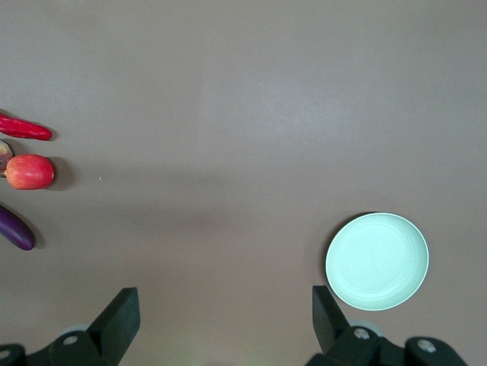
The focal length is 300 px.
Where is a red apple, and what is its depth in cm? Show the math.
Pixel: (29, 171)
Opposite edges: (28, 154), (28, 189)
Size in pixels = 189 - 154 = 35 px
Actual size ≈ 6.8 cm
Depth = focal length × actual size / size in pixels = 300 × 6.8 / 35 = 58.3 cm
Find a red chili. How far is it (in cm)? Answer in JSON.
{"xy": [14, 127], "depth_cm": 57.5}
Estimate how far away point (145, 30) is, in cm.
58.6
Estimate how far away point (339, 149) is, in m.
0.62
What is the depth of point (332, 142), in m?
0.62
